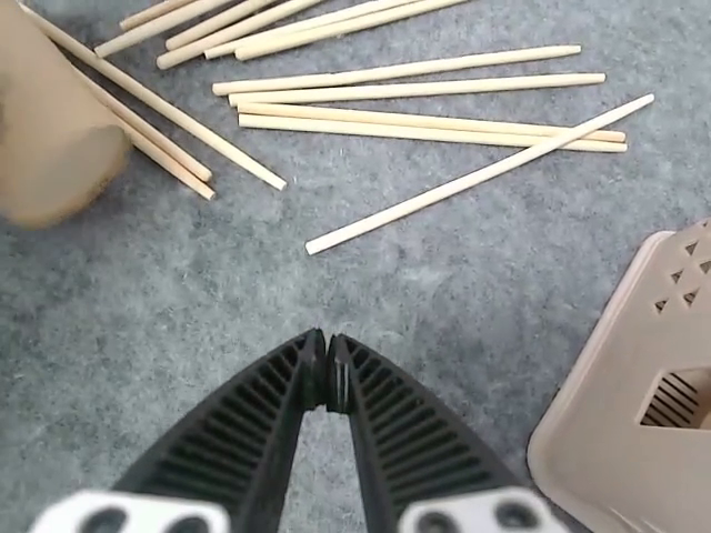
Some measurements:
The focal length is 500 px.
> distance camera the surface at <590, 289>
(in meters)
0.232 meters
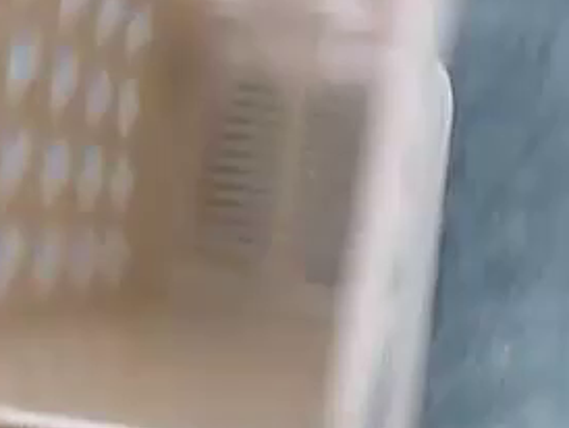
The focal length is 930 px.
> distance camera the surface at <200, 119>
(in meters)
0.264 meters
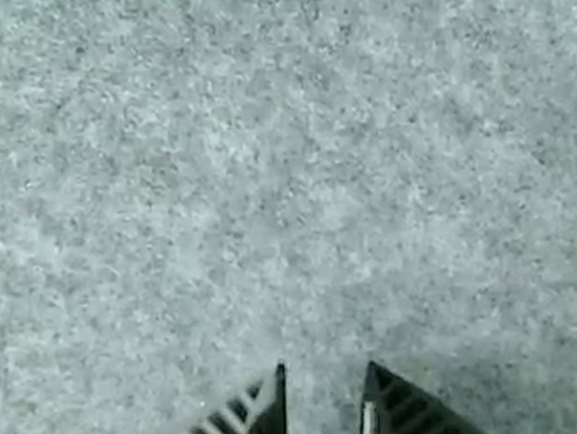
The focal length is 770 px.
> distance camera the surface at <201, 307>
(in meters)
0.160 meters
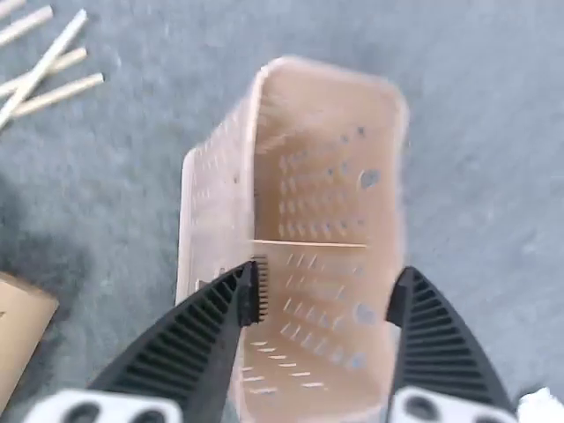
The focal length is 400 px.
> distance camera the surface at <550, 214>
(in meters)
0.401 meters
